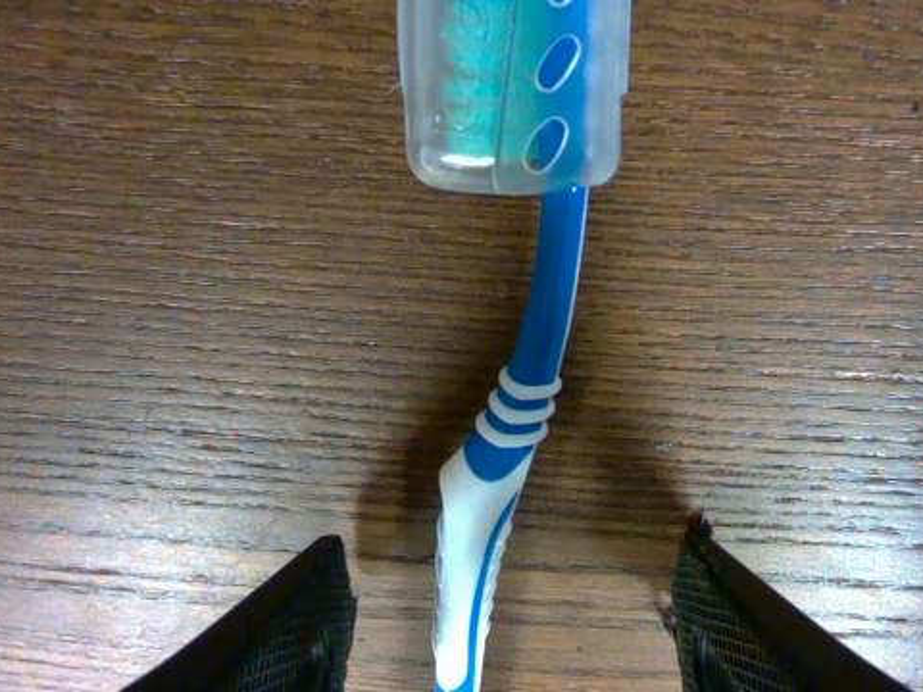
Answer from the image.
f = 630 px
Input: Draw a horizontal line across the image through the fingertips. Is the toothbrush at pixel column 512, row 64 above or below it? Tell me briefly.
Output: The toothbrush at pixel column 512, row 64 appears above the fingertips in the image.
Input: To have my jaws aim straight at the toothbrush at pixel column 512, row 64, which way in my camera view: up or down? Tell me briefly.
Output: Looks like up.
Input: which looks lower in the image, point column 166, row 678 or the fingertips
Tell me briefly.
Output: In the image, point column 166, row 678 appears lower than the fingertips.
